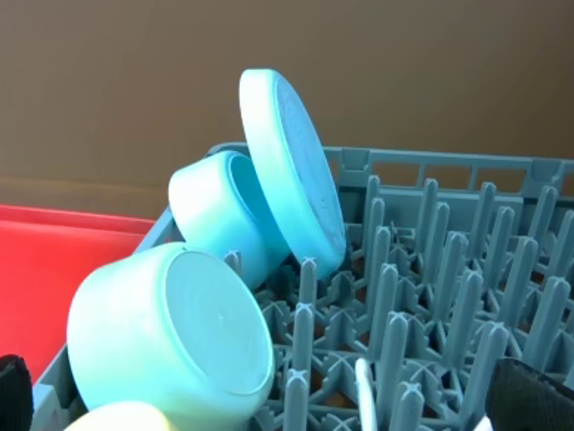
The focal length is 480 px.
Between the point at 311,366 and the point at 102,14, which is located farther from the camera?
the point at 102,14

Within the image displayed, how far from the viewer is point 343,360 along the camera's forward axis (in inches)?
12.91

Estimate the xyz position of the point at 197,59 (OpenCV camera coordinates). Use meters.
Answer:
(-0.111, -0.192, 0.582)

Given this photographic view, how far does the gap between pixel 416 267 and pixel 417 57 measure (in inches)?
9.81

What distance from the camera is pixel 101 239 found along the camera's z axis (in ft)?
1.677

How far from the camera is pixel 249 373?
24.4 centimetres

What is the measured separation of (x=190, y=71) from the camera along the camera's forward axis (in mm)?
589

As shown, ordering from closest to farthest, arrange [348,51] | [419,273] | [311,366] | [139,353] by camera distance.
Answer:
1. [139,353]
2. [311,366]
3. [419,273]
4. [348,51]

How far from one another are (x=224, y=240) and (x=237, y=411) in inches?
5.69

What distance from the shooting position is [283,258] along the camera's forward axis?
387 millimetres

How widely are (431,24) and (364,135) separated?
14.5 cm

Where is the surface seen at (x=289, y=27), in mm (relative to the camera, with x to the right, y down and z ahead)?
(2, -220, 557)

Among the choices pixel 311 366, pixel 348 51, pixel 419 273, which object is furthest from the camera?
pixel 348 51

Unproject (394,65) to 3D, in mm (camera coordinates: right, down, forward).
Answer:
(125, -175, 564)

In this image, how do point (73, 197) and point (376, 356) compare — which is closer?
point (376, 356)

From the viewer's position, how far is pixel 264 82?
352 mm

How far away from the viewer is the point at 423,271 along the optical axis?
1.446 feet

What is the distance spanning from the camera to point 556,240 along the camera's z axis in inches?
18.59

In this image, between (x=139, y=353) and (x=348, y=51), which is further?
(x=348, y=51)

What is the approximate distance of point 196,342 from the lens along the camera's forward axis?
0.222m

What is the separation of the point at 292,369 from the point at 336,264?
0.085 metres

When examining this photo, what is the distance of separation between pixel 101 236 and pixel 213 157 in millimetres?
211

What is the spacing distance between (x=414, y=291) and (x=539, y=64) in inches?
12.72
